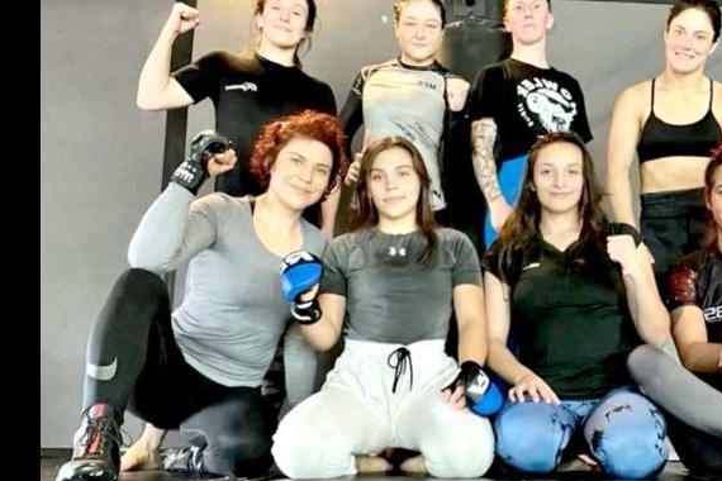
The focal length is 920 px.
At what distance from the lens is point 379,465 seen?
2.31m

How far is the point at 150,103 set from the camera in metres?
2.60

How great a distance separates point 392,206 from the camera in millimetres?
2426

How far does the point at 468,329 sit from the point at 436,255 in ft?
0.69

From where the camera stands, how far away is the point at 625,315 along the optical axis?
92.8 inches

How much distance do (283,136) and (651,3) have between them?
1186 mm

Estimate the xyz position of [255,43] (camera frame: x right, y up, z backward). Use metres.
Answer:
(-0.29, 0.55, -2.61)

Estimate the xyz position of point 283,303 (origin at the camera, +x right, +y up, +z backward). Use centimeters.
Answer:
(-20, -16, -244)

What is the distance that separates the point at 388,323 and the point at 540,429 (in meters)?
0.46

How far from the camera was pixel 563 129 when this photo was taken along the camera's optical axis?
249 centimetres

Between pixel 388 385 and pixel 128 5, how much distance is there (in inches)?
51.2

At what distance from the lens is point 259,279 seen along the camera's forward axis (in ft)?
8.03

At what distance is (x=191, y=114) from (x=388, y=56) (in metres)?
0.57

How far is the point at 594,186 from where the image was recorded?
242cm

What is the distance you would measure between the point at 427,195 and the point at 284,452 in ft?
2.44

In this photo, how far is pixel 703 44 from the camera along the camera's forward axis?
252cm

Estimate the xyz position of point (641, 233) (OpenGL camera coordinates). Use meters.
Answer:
(0.76, 0.02, -2.45)

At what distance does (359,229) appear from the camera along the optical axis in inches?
95.9
